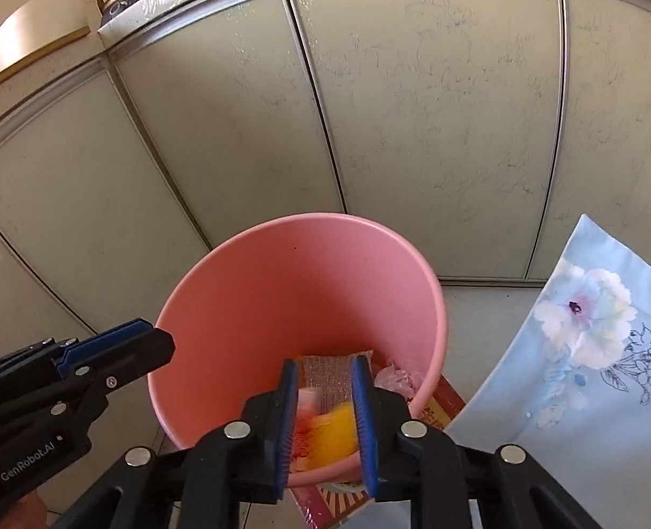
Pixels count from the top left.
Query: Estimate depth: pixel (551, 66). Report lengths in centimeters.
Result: 33.3
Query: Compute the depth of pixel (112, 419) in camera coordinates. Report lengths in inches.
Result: 19.7
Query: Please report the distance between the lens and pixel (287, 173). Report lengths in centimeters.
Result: 61.1
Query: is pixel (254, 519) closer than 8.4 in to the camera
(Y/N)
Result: N
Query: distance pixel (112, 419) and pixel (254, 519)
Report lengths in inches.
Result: 14.1
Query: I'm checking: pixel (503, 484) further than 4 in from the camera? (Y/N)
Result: N
